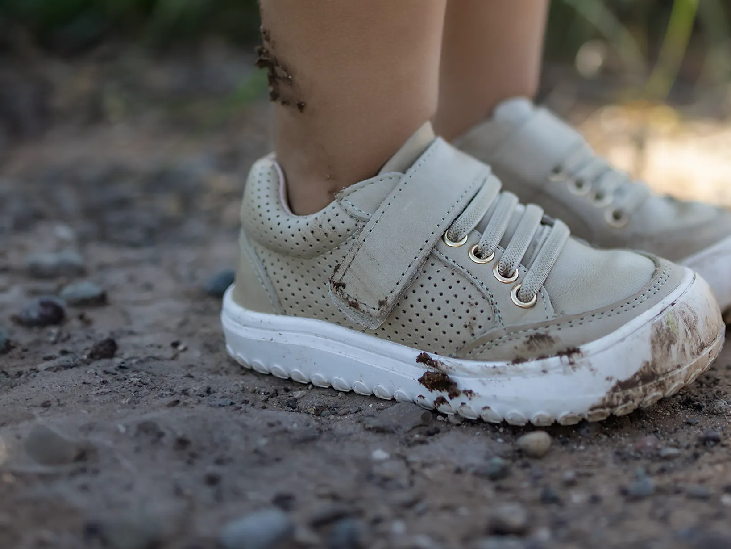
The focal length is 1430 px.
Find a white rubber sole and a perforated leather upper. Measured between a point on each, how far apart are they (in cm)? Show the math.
White rubber sole: at (492, 382), depth ≈ 43.5 cm
Perforated leather upper: at (439, 285), depth ≈ 44.6 cm
Offset in the image plane ≈ 3.3 cm
Depth offset = 44.6 - 43.5 = 1.1 cm
Total distance = √(offset in the image plane² + depth offset²) = √(3.3² + 1.1²) = 3.5 cm
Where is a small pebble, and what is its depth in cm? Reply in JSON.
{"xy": [256, 533], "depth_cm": 37.9}
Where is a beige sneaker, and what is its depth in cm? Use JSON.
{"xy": [460, 298], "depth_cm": 44.5}
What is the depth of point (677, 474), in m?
0.413
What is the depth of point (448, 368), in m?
0.441
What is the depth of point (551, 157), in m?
0.528
